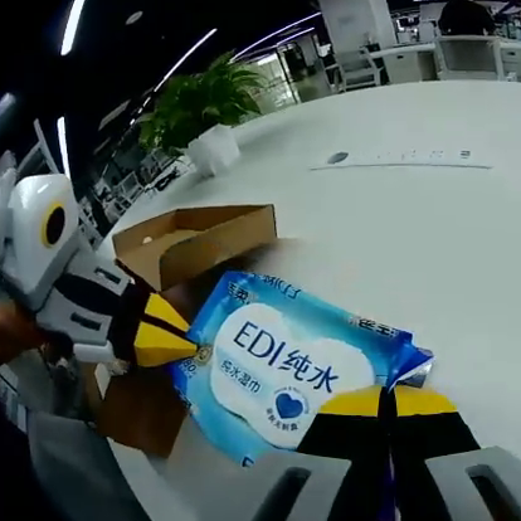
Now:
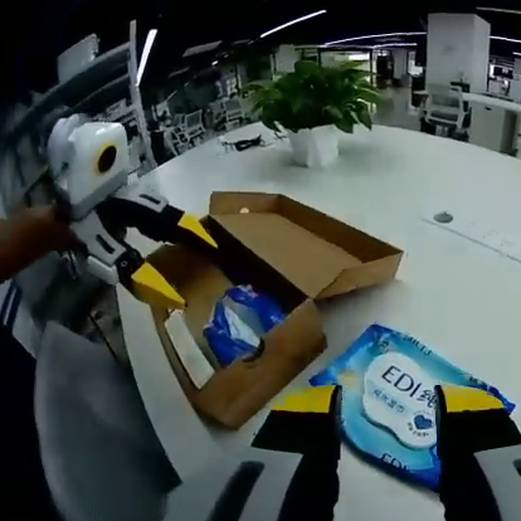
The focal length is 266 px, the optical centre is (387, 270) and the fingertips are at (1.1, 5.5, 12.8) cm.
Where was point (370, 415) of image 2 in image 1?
[219, 399]
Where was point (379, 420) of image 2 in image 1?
[228, 406]
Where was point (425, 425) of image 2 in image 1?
[293, 412]
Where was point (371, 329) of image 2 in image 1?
[225, 279]
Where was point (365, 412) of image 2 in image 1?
[214, 394]
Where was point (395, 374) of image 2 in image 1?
[251, 333]
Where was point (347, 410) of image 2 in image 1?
[200, 394]
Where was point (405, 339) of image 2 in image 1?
[266, 281]
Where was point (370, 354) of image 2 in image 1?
[225, 312]
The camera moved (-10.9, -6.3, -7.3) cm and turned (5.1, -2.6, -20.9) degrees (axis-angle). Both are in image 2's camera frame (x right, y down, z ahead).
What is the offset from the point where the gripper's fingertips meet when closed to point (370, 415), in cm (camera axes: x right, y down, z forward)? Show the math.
Match in image 1: (219, 399)
Lens distortion: too large to triangulate
Estimated depth ≈ 21.1 cm
Right of the camera ≈ -1.5 cm
Down from the camera ≈ 13.0 cm
Offset = (right, down, depth) − fingertips = (-1.5, 13.0, 21.1) − (1.1, 5.5, 12.8) = (-2.6, 7.5, 8.3) cm
Would closing now pinch that exact spot? no
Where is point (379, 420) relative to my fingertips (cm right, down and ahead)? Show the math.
Match in image 1: (228, 406)
Lens distortion: too large to triangulate
Estimated depth ≈ 20.8 cm
Right of the camera ≈ -0.7 cm
Down from the camera ≈ 13.3 cm
Offset = (right, down, depth) − fingertips = (-0.7, 13.3, 20.8) − (1.1, 5.5, 12.8) = (-1.8, 7.8, 8.0) cm
Would closing now pinch that exact spot? no
